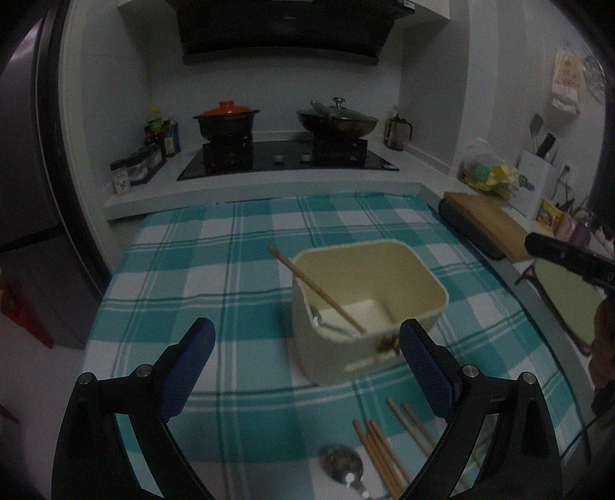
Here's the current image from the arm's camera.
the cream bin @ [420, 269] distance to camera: 28 centimeters.
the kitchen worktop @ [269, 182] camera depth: 62 centimeters.
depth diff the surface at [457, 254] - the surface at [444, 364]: 43 centimeters.
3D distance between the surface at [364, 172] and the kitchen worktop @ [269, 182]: 32 centimeters.
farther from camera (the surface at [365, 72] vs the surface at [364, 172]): The surface at [365, 72].
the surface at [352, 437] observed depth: 21 centimeters.
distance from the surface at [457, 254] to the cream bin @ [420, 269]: 31 centimeters.
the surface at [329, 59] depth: 84 centimeters.
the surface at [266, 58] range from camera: 79 centimeters.
